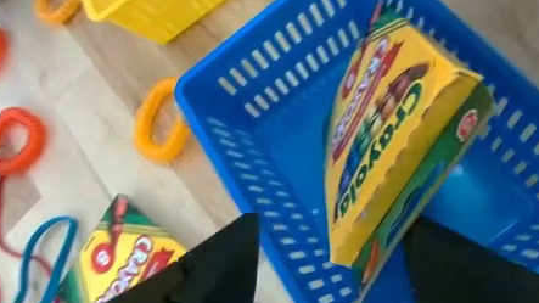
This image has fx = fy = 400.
Lateral offset direction of the blue basket seen at <538, 196> relative to the TCP: left or right? -> right
Where along the depth axis is the blue basket seen at <538, 196>, counting from the camera, in centimeters? -> 17.1cm
